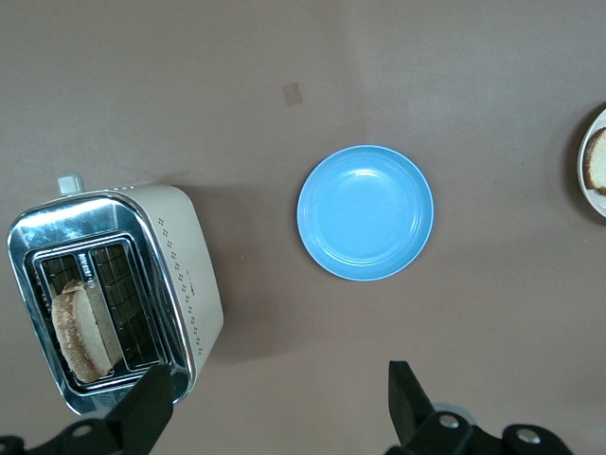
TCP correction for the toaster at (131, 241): 17 centimeters left, then 3 centimeters up
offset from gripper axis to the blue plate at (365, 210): 10 centimeters right, then 6 centimeters up
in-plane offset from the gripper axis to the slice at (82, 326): 21 centimeters left, then 5 centimeters down
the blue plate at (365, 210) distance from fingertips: 41 centimeters
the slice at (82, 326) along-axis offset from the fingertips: 19 centimeters
